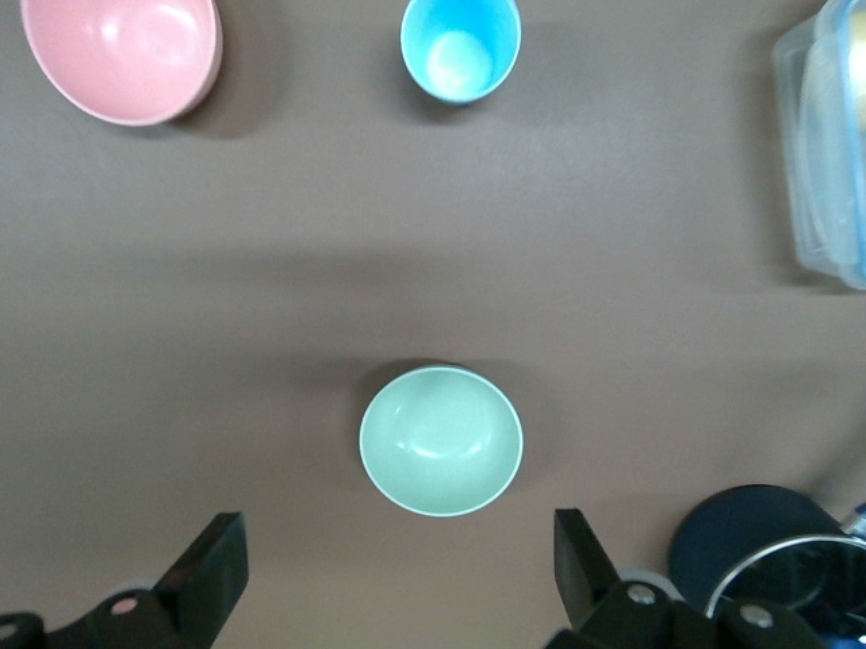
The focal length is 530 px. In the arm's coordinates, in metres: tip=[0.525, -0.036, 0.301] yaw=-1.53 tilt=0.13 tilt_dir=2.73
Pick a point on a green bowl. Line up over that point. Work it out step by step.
Green bowl: at (440, 429)
Going straight down, the gripper lands at: (438, 316)
Gap right in the picture: about 0.000 m
Gap up in the picture: about -0.105 m
Picture right, in the arm's axes = (cos(yaw), sin(yaw)) = (cos(-1.53), sin(-1.53)) = (0.041, -0.999)
Picture up, in the arm's axes = (-sin(yaw), cos(yaw)) = (0.999, 0.041)
Move = gap right * picture right + gap up * picture up = 0.000 * (0.041, -0.999) + (-0.105) * (0.999, 0.041) = (-0.105, -0.004) m
Target = tip + move = (0.525, -0.036) + (-0.105, -0.004) = (0.420, -0.040) m
Length of the move = sqrt((-0.105)^2 + (-0.004)^2) = 0.105 m
Lined up before the move (within 0.02 m)? 0.105 >= 0.02, so no
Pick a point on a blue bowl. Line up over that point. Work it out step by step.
Blue bowl: at (462, 43)
Going straight down, the gripper lands at: (438, 316)
Gap right in the picture: about 0.021 m
Gap up in the picture: about 0.215 m
Picture right, in the arm's axes = (cos(yaw), sin(yaw)) = (cos(-1.53), sin(-1.53)) = (0.041, -0.999)
Picture up, in the arm's axes = (-sin(yaw), cos(yaw)) = (0.999, 0.041)
Move = gap right * picture right + gap up * picture up = 0.021 * (0.041, -0.999) + 0.215 * (0.999, 0.041) = (0.216, -0.012) m
Target = tip + move = (0.525, -0.036) + (0.216, -0.012) = (0.741, -0.048) m
Length of the move = sqrt(0.216^2 + (-0.012)^2) = 0.216 m
Lined up before the move (within 0.02 m)? 0.216 >= 0.02, so no
